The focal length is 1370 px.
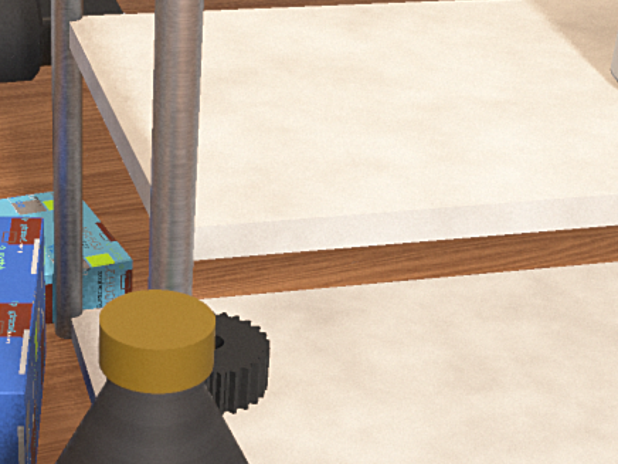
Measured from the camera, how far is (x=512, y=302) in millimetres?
750

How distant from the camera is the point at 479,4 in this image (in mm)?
689

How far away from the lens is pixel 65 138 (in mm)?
653

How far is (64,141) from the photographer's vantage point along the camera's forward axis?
2.143ft

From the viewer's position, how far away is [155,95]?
423mm

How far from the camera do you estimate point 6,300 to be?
1.905 ft

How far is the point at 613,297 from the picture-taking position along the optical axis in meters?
0.76

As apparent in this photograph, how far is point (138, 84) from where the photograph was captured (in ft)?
1.84
